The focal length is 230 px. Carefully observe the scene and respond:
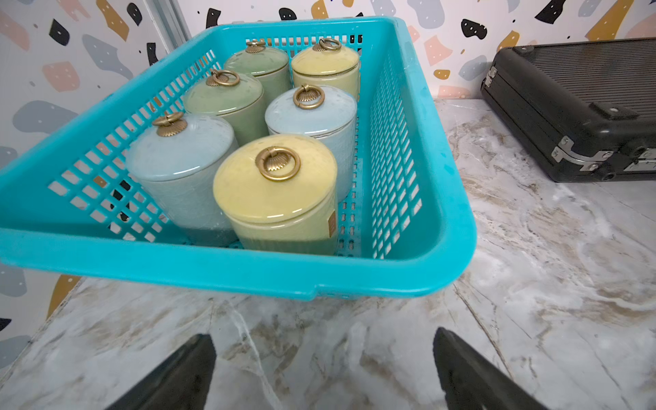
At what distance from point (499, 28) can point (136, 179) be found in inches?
19.04

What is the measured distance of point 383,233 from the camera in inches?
6.85

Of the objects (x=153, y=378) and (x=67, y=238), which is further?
(x=67, y=238)

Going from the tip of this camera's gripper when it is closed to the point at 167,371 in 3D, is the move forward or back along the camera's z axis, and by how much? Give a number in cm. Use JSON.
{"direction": "back", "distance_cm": 2.6}

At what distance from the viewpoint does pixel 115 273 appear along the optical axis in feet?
0.307

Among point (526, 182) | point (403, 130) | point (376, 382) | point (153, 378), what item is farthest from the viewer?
point (526, 182)

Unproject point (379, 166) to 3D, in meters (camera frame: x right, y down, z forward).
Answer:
(0.053, -0.041, 0.220)

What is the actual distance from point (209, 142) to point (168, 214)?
65 millimetres

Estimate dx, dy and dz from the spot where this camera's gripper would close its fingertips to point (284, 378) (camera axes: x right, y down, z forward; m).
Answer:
(-0.028, 0.054, 0.060)

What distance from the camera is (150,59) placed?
375mm

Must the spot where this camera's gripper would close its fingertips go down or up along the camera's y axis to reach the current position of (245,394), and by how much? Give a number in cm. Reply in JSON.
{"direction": "down", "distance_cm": 6.1}

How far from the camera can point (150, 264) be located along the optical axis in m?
0.095

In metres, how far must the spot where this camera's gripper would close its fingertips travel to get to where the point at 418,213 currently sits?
0.076

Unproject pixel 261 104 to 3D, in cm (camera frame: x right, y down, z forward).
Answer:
(-6.2, -9.9, 22.5)

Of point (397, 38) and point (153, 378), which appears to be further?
point (397, 38)

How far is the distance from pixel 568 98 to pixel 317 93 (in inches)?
9.89

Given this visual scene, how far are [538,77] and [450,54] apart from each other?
14.4 centimetres

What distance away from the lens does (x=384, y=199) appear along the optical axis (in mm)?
188

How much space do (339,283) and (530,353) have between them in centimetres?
16.5

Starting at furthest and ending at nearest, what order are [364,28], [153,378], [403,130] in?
[364,28]
[403,130]
[153,378]

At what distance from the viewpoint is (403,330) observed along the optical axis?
0.168m

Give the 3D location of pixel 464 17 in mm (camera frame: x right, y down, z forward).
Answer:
(200, -263, 330)

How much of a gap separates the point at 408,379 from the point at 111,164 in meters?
0.265

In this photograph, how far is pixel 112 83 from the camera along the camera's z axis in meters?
0.319

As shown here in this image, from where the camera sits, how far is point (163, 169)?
15.7 cm

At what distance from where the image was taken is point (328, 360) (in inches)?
6.29

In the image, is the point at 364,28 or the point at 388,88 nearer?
the point at 388,88
